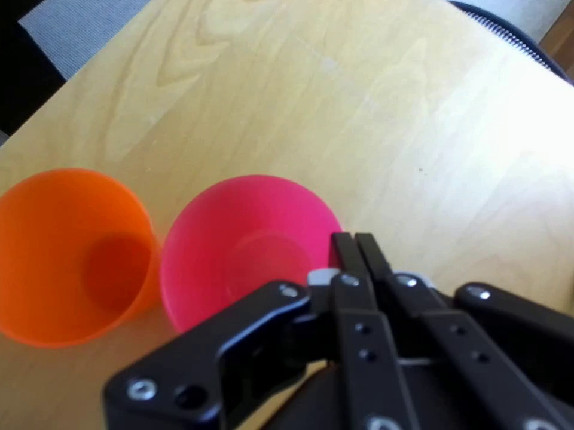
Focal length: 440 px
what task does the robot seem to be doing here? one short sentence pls It seems to be grasping or handling a cup on the table.
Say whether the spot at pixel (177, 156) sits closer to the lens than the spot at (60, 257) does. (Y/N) N
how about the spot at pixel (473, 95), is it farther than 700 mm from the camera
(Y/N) N
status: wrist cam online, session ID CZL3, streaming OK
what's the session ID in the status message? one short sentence The session ID is CZL3.
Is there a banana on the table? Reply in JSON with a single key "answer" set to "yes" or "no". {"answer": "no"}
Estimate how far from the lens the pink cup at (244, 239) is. 189 mm
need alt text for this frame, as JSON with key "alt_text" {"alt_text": "A black gripper at the rim of a pink cup, next to an orange cup on a light wooden table."}
